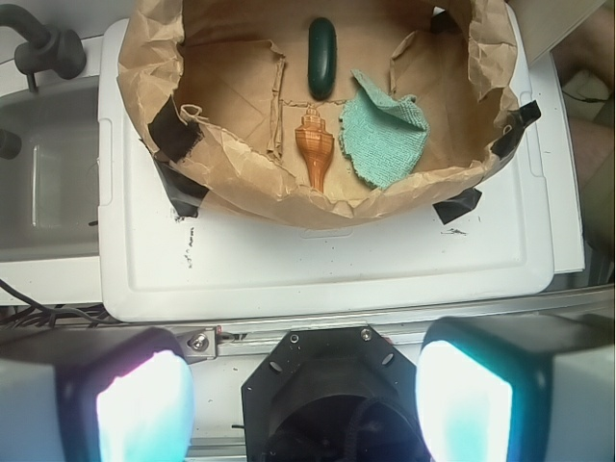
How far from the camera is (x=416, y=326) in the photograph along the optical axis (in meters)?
0.277

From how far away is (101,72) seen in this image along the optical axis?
296mm

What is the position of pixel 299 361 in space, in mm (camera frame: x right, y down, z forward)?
(6, 99, 248)

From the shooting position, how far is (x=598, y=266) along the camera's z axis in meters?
0.281

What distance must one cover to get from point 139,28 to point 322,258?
214mm

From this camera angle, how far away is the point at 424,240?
0.924 feet

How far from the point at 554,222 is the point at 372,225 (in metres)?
0.176

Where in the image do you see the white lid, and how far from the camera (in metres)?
(318, 279), 0.280 metres

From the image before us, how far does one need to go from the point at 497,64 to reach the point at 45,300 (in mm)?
418

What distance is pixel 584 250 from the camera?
11.09 inches

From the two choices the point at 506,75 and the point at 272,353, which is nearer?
the point at 506,75

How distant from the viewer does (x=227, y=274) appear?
28.1 cm

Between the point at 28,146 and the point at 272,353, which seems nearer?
the point at 272,353

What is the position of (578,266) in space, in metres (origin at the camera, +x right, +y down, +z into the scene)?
(0.274, 0.029, 0.280)

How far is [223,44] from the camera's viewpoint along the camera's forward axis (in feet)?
0.956

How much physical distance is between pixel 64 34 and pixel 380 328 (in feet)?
1.375

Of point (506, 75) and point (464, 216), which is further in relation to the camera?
point (464, 216)

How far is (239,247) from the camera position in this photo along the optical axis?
0.927 ft
